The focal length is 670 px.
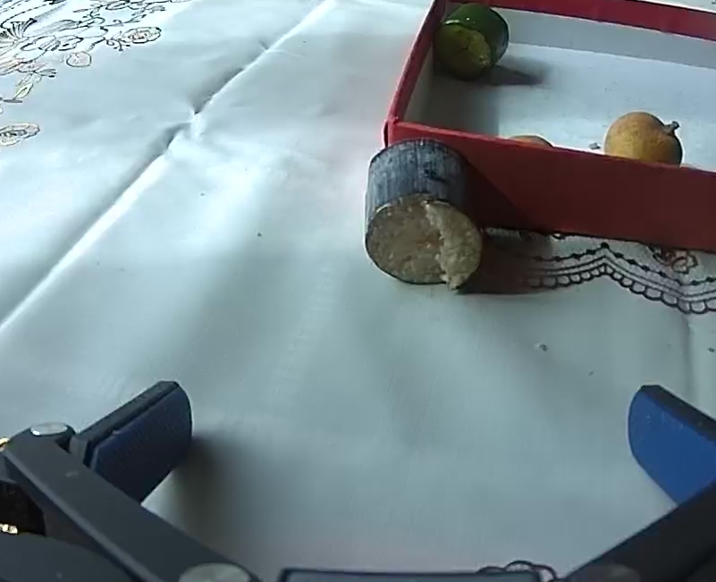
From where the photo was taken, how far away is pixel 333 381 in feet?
0.572

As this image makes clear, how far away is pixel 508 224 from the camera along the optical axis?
0.223m

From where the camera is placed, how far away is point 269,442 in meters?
0.159

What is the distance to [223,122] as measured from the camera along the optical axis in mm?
282

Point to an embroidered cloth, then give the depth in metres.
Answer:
(71, 163), 0.259 metres

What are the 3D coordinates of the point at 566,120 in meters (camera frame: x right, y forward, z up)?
(0.094, 0.284, 0.077)

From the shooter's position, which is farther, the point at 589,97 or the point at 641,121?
the point at 589,97

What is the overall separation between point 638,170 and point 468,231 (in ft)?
0.202

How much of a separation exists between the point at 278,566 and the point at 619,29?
0.334 metres

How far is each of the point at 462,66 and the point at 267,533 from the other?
0.243m

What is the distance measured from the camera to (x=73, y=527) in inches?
3.01

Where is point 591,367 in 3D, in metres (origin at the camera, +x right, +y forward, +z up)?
(0.064, 0.177, -0.022)

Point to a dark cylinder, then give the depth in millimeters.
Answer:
(420, 223), 190 millimeters

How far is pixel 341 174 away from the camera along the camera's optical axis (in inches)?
9.79

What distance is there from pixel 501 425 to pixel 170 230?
130 mm

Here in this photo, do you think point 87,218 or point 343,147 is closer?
point 87,218

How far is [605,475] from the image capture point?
149 millimetres

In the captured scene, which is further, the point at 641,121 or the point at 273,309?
the point at 641,121

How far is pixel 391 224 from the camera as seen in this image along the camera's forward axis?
0.632 feet

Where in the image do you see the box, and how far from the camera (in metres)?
[715,208], 0.198 metres
